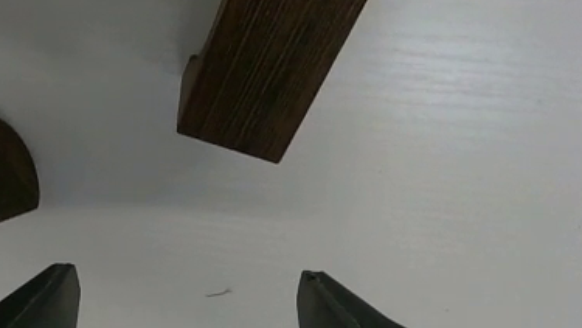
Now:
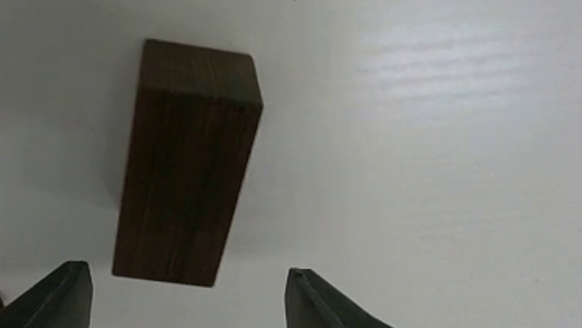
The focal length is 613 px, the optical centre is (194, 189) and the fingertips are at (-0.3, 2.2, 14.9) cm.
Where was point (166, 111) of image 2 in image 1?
out of view
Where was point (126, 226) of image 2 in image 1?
[208, 72]
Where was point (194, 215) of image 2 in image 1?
[284, 72]
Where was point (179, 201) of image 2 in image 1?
[272, 53]
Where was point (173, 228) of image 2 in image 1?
[258, 84]
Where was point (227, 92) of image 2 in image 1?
out of view
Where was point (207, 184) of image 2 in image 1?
[307, 38]
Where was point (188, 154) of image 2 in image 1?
out of view
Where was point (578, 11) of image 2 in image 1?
out of view
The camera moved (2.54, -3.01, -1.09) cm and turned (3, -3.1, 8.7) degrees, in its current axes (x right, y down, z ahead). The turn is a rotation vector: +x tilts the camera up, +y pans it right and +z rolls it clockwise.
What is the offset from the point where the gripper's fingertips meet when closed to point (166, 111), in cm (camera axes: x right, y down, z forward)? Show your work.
Match in image 1: out of view, so can't triangulate
Estimated depth ≈ 14.0 cm
Right of the camera = (x − centre x) × depth ÷ focal length = (166 − 194) × 14.0 ÷ 613 = -0.6 cm
Down from the camera = (y − centre y) × depth ÷ focal length = (111 − 189) × 14.0 ÷ 613 = -1.8 cm
From the fingertips = (right, down, depth) − fingertips = (-0.6, -1.8, 14.0) − (-0.3, 2.2, 14.9) = (-0.3, -4.0, -0.9) cm
Between the fingers? no
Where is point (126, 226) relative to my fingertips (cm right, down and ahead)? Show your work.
Match in image 1: (208, 72)
Lens distortion: small
Without the rotation = (208, 72) rotated by (-3, 3.1, -8.7) degrees = (226, 101)
Shift in y = 101 − 226 = -125 px
Pixels from centre = 101 − 189 = -88 px
Depth = (focal length × move down − pixels from centre × move ahead) ÷ shift = (613 × (-3.01) − (-88) × (-1.09)) ÷ (-125) = (-1845.13 − 95.92) ÷ (-125) = -1941.05 ÷ (-125) = 15.5 cm
Right of the camera = (x − centre x) × depth ÷ focal length = (126 − 194) × 15.5 ÷ 613 = -1.7 cm
Down from the camera = (y − centre y) × depth ÷ focal length = (226 − 189) × 15.5 ÷ 613 = 0.9 cm
From the fingertips = (right, down, depth) − fingertips = (-1.7, 0.9, 15.5) − (-0.3, 2.2, 14.9) = (-1.4, -1.3, 0.6) cm
Between the fingers? maybe
